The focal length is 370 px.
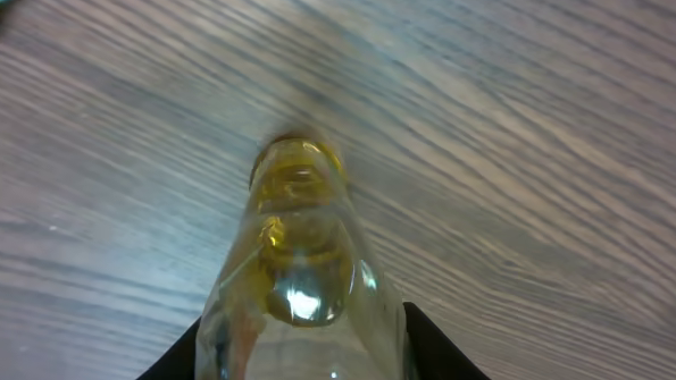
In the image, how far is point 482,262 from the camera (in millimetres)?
206

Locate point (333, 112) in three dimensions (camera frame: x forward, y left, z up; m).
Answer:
(0.176, 0.002, 0.037)

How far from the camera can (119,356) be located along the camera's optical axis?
0.697 ft

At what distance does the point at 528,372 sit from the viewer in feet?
0.77

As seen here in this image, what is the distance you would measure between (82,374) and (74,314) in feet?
0.14

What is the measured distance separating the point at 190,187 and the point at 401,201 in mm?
108

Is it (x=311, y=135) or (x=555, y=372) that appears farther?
(x=555, y=372)

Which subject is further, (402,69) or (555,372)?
(555,372)

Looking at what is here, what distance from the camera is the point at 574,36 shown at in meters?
0.17

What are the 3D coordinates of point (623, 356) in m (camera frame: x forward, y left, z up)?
(0.233, -0.177, -0.104)

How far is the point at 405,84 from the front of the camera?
174 mm

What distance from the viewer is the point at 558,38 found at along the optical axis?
0.563 ft

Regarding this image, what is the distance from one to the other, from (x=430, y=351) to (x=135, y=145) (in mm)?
164

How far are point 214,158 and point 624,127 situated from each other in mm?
205

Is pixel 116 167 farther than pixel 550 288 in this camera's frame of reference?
No

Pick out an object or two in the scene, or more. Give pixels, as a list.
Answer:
- clear bottle (301,270)

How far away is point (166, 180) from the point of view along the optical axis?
7.13 inches

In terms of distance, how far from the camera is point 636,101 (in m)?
0.18
